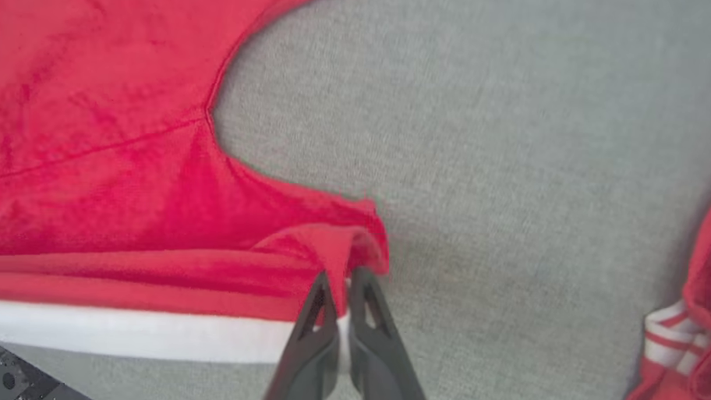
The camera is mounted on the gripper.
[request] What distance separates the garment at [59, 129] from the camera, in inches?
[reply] 7.7 inches or so.
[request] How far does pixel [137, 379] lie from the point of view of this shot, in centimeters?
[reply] Roughly 19.5 centimeters from the viewpoint.
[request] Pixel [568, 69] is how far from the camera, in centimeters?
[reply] Estimated at 17.2 centimeters.
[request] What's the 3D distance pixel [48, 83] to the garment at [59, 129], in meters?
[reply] It's about 0.025 meters.
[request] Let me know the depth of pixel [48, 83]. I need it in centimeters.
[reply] 19.8 centimeters.
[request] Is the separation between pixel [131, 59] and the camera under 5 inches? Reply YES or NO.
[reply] NO
